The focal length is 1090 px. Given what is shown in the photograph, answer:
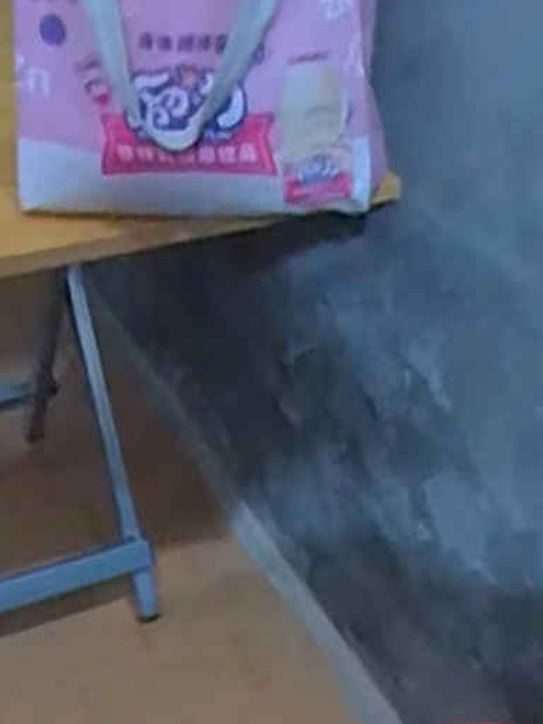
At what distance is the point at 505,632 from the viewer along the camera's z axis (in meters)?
0.811

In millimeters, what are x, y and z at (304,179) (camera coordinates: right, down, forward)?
(22, -119, 723)

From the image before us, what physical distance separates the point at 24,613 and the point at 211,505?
0.243m

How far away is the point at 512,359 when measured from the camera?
2.427 feet

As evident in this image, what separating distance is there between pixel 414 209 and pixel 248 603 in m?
0.498

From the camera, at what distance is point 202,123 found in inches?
27.12

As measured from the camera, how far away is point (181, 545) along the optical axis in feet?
3.877

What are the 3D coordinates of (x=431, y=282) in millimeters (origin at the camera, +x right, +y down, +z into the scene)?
(117, -58, 806)

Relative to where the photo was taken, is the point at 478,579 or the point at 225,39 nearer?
the point at 225,39

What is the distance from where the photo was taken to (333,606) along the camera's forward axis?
3.612ft

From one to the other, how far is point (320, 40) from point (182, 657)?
0.632 meters

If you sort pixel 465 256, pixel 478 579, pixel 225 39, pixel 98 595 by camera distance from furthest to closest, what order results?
pixel 98 595, pixel 478 579, pixel 465 256, pixel 225 39

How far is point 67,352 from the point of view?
49.33 inches

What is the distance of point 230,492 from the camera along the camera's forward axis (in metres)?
1.216

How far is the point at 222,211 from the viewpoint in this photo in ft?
2.419

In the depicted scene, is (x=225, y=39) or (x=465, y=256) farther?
(x=465, y=256)

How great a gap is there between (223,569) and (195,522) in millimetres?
66

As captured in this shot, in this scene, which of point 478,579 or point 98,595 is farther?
point 98,595

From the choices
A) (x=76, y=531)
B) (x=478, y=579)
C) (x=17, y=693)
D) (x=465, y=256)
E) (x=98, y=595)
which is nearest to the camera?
(x=465, y=256)

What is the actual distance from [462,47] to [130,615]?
2.121ft

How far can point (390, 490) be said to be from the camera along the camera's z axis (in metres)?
0.938

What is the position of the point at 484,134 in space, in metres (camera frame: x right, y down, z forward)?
(0.141, -0.150, 0.736)

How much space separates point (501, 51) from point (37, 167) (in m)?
0.310
